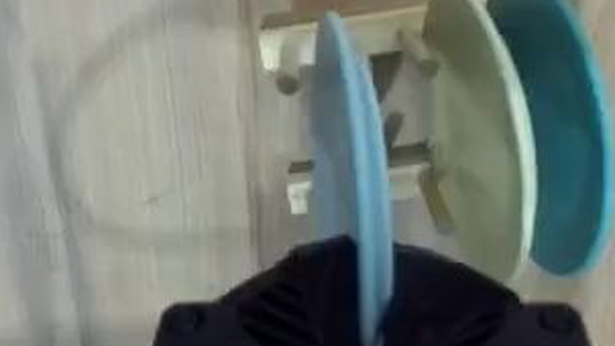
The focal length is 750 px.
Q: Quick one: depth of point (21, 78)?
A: 34.0cm
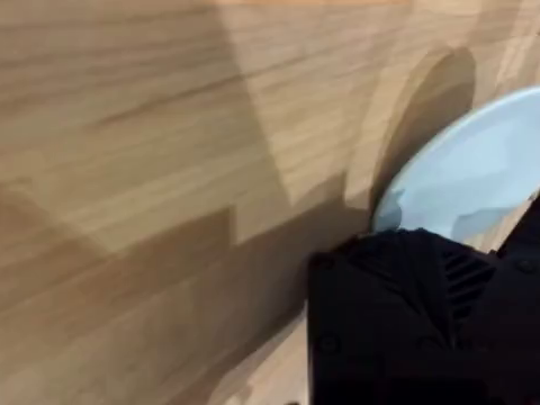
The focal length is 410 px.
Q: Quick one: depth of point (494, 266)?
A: 13.7cm
